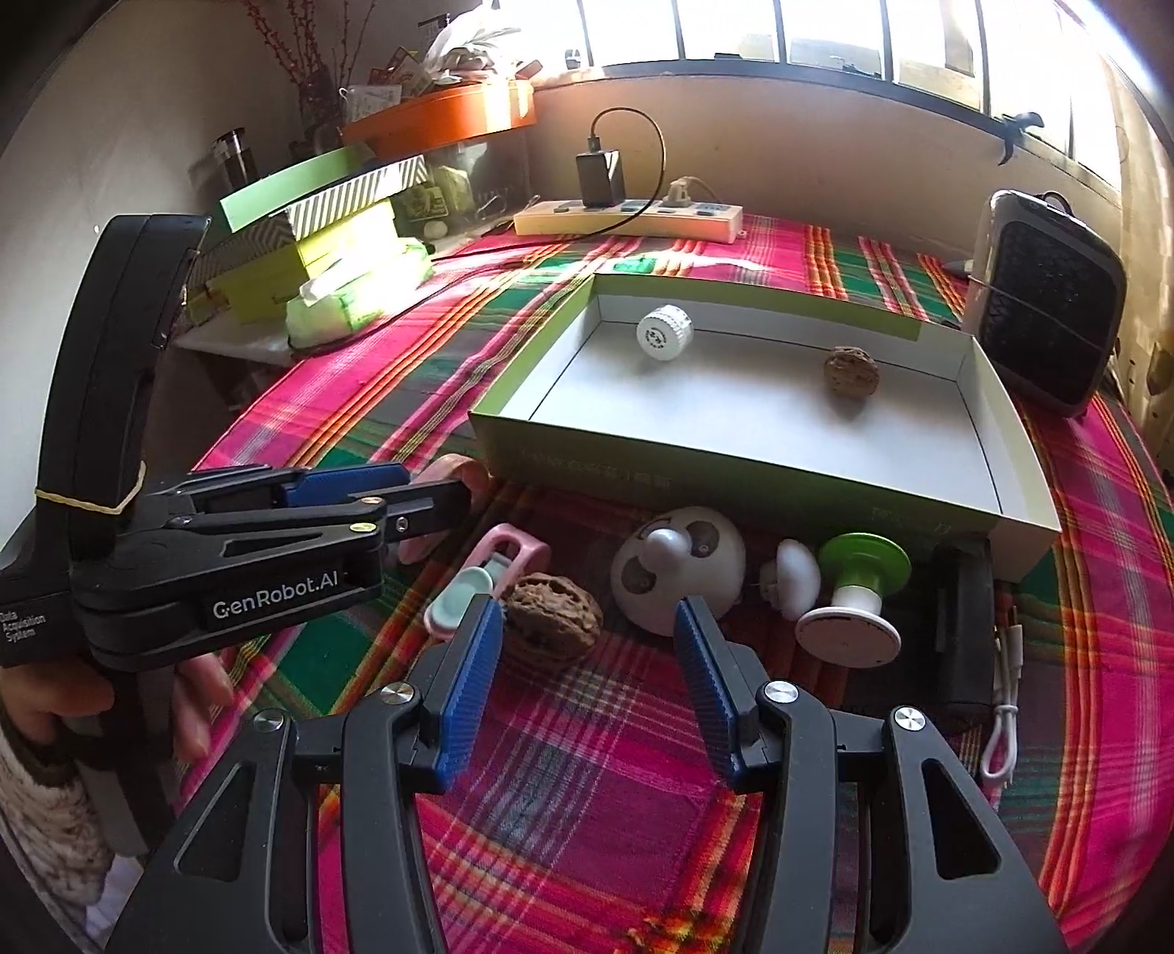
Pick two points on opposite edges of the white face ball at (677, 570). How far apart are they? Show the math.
True size ≈ 4.4 cm
Edges: (613, 595), (744, 546)
Size in the image = √((744 − 613)² + (595 − 546)²) = 140 px
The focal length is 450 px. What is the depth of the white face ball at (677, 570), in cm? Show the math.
Distance from the camera = focal length × true size ÷ size in the image = 450 × 4.4 ÷ 140 = 14.1 cm
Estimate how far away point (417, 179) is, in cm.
42.8
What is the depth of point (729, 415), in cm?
20.3
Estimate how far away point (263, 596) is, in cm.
7.9
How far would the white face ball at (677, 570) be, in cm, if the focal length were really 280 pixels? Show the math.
Distance from the camera = focal length × true size ÷ size in the image = 280 × 4.4 ÷ 140 = 8.8 cm
